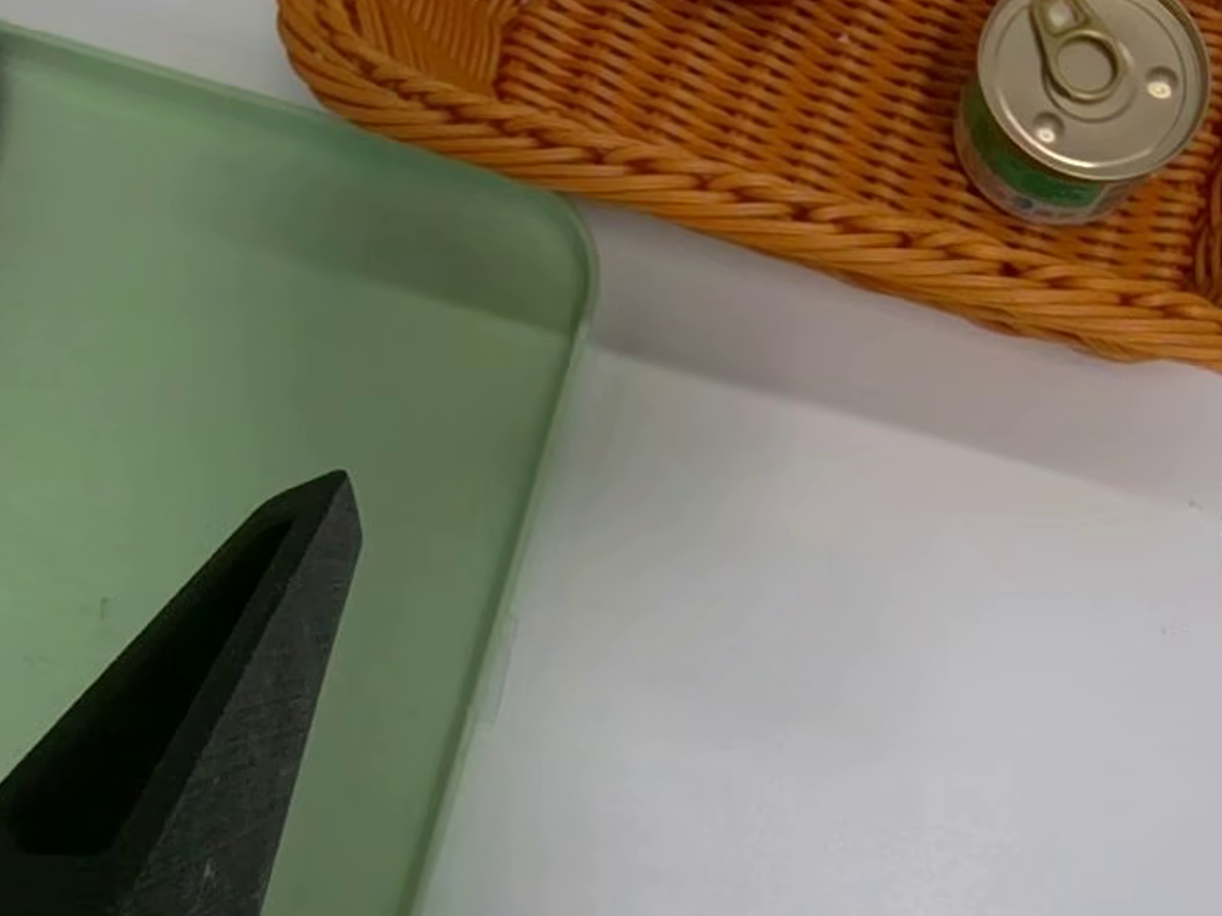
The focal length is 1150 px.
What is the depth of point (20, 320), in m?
0.324
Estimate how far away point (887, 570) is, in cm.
34.2
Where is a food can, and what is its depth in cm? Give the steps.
Location: (1083, 95)
Edges: (979, 45), (1183, 147)
Apparent size = sqrt((1183 - 979)^2 + (147 - 45)^2) = 228 px
Real size: about 6.3 cm
Depth = focal length * real size / apparent size = 1150 * 6.3 / 228 = 31.8 cm
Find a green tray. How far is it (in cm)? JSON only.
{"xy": [255, 301], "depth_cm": 33.2}
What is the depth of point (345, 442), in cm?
32.9
